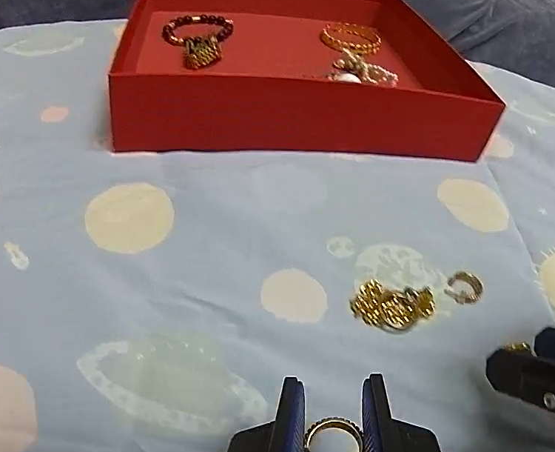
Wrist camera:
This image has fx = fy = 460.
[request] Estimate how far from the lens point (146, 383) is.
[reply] 16.0 cm.
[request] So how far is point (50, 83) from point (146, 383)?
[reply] 24.8 cm.
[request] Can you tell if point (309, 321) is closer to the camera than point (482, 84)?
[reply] Yes.
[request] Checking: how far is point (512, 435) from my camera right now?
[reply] 15.9 cm.
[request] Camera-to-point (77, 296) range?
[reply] 18.2 cm.
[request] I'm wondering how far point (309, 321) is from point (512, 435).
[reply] 10.1 cm.
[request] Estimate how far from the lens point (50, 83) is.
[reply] 30.0 cm.
